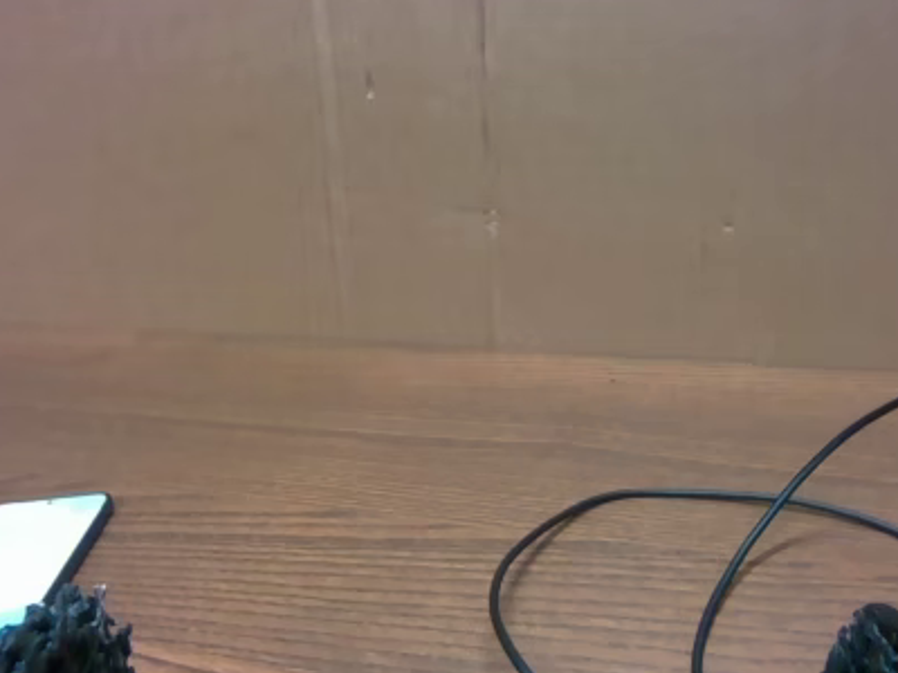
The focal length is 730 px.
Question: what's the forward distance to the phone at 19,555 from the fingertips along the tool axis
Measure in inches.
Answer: 9.9 in.

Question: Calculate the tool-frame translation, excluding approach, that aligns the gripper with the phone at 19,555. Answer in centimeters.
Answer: 26.7 cm left, then 19.0 cm down.

